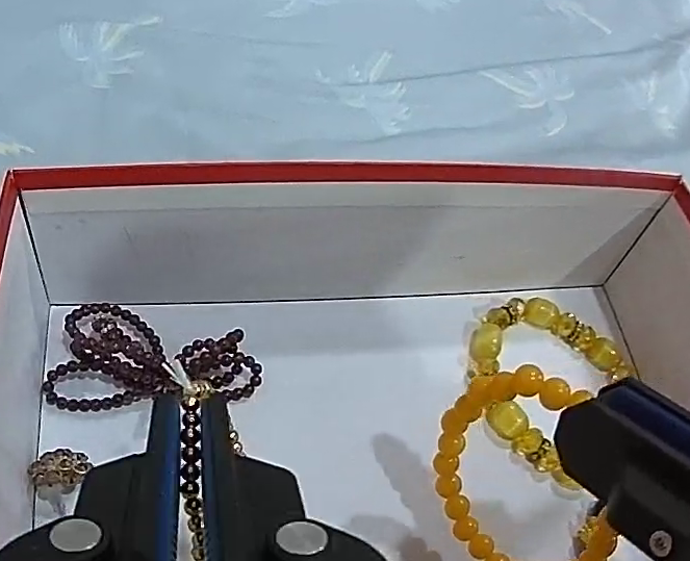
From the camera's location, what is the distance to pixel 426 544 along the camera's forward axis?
0.185 metres

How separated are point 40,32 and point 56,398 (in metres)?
0.152

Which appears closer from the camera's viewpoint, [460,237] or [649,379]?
[460,237]

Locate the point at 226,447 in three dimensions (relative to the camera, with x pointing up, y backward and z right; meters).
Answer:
(-0.028, -0.102, -0.019)

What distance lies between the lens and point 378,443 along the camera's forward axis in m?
0.201

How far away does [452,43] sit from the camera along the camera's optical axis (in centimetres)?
28.6

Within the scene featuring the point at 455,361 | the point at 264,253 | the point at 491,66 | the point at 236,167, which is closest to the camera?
the point at 236,167

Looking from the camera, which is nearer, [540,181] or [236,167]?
[236,167]

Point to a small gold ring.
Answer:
[58,468]

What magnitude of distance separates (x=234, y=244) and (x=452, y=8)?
0.635ft

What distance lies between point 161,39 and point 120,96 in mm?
40

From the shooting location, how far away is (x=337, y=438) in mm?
199

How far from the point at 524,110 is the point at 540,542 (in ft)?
0.568

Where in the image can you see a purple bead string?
(126, 364)

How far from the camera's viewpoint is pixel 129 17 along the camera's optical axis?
245 millimetres

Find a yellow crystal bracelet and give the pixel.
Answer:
[543, 322]

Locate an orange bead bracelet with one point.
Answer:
(449, 485)

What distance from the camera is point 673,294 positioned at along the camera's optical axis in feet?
0.730

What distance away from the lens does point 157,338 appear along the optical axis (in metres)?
0.197

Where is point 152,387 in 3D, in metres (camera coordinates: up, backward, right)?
(-0.033, -0.188, -0.058)

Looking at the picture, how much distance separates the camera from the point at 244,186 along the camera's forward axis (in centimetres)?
17.5
